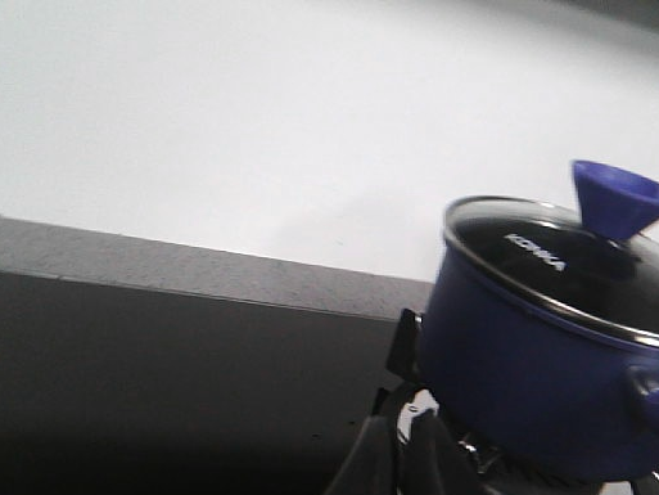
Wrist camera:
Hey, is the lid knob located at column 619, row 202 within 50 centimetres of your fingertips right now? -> Yes.
